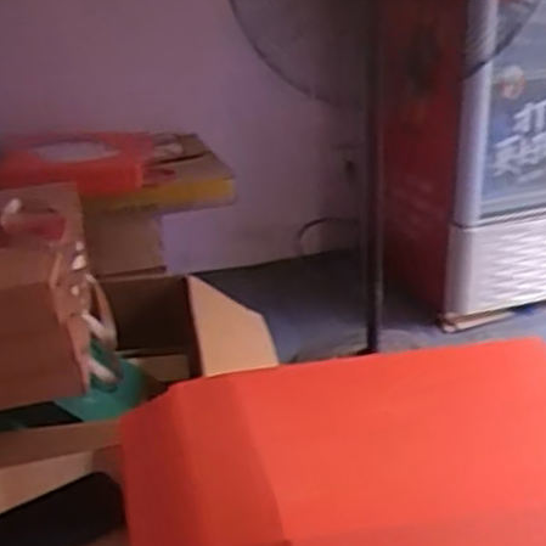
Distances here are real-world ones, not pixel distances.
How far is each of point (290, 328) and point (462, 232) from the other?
63.4 cm

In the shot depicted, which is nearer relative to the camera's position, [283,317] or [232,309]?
[232,309]

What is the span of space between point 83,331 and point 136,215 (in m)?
0.974

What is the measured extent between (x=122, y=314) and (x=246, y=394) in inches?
45.08

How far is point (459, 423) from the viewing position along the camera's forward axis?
2.936ft

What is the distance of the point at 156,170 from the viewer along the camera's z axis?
268.6 centimetres

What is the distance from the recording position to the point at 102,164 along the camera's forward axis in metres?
2.549

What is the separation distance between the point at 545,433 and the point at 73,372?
843 millimetres

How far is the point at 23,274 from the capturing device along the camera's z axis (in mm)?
1363

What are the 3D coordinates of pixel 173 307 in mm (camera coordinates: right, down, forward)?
(-241, 82, 2114)

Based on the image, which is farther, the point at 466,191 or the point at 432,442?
the point at 466,191

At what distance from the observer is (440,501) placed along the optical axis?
77.4 cm

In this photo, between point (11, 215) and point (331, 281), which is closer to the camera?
point (11, 215)

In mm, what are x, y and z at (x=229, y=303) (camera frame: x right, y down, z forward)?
(-116, 80, 2313)

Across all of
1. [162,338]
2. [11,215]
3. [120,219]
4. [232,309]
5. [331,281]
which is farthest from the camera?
[331,281]

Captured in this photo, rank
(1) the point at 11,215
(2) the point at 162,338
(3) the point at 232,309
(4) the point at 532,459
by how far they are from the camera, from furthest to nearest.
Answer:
1. (3) the point at 232,309
2. (2) the point at 162,338
3. (1) the point at 11,215
4. (4) the point at 532,459

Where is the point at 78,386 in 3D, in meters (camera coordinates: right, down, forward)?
(-0.328, 0.190, 1.467)

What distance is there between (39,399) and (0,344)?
131mm

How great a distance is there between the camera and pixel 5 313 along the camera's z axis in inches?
53.39

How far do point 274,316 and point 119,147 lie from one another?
72.3 cm

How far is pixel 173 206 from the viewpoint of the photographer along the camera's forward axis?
261.0 centimetres

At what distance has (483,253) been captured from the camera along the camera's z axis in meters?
2.874

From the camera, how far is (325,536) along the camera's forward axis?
0.710 meters
